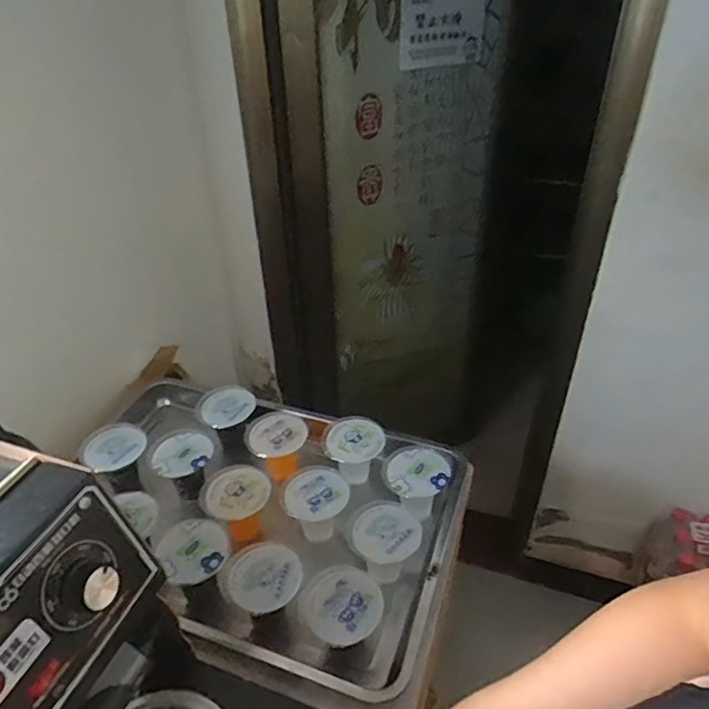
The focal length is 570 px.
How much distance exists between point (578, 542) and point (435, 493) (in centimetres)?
94.2

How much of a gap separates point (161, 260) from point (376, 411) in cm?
75.4

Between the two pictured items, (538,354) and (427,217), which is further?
(538,354)

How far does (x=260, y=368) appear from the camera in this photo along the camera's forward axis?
149.3 cm

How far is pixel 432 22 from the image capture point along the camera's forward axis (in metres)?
1.118

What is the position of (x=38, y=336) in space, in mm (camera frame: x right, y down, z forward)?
(-766, -43, 1375)

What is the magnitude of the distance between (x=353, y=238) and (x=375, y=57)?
1.591 ft

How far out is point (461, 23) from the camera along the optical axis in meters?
1.096

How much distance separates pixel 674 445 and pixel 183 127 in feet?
4.342

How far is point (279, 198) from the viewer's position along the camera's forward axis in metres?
1.293

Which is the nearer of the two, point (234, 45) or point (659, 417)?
point (234, 45)

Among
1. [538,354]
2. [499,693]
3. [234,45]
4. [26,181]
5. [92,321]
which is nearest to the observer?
[499,693]

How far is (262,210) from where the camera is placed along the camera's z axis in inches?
50.55

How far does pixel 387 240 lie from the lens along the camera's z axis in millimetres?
1485

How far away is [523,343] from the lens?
5.748 ft

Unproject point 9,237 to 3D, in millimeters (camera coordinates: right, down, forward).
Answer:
(-769, -261, 1263)

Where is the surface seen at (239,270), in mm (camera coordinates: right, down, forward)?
(-276, -201, 1360)

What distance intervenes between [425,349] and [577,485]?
603 millimetres

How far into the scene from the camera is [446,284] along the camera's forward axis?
1584 millimetres

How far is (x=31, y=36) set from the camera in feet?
3.469

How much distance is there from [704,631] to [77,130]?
1316 mm

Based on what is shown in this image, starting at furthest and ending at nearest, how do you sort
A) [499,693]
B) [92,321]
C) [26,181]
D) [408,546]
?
[92,321], [26,181], [408,546], [499,693]
